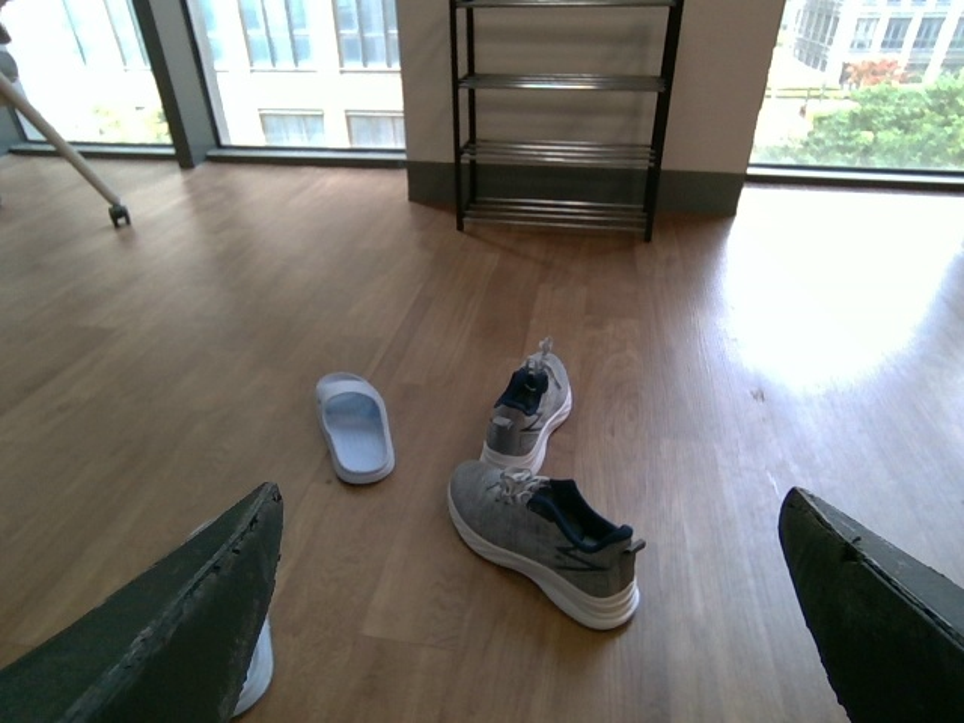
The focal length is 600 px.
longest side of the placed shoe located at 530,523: 24.4 centimetres
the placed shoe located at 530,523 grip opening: 10.4 centimetres
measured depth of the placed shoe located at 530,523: 63.1 centimetres
